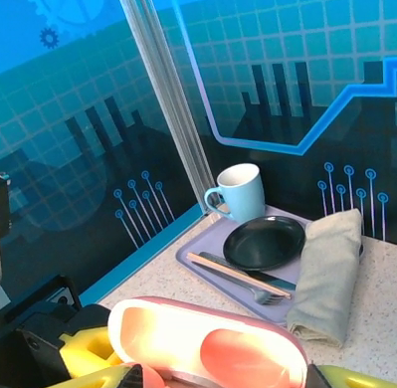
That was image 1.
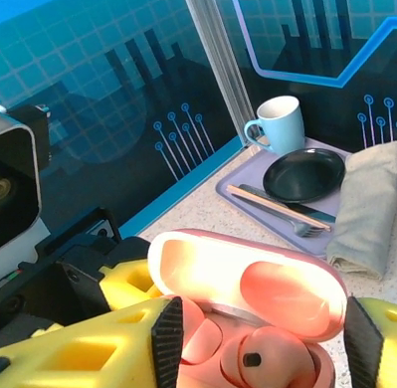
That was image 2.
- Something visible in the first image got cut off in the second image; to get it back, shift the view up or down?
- Up
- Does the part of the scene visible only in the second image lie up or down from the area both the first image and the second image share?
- Down
